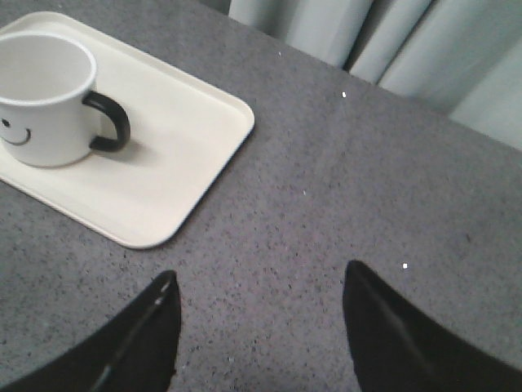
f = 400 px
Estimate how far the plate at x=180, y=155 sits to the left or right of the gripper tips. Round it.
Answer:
left: 9 centimeters
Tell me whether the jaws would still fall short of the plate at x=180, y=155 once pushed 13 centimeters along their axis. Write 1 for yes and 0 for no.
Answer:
1
